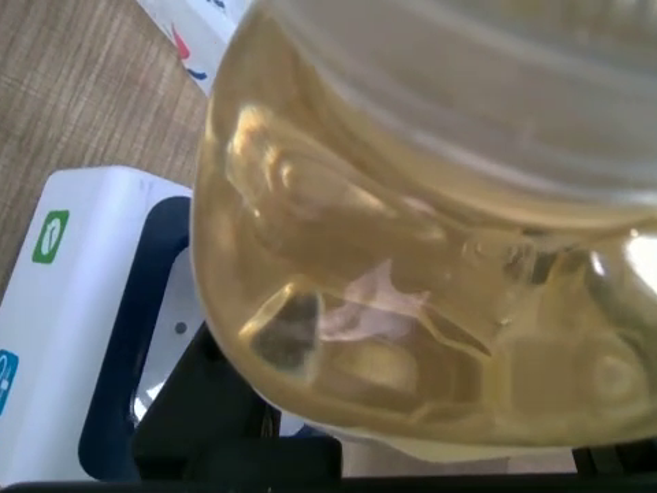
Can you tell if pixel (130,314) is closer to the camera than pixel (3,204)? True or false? true
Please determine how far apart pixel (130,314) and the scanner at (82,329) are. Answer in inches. 0.5
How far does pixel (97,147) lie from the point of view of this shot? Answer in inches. 7.6
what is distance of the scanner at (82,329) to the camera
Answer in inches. 5.1
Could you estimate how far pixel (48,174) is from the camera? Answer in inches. 7.2
